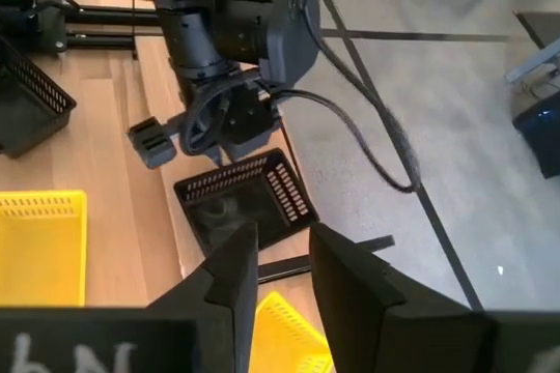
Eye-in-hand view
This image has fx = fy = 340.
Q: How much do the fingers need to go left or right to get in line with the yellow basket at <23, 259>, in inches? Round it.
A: 11 inches left
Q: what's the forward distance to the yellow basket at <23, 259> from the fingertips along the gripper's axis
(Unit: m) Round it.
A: 0.25 meters
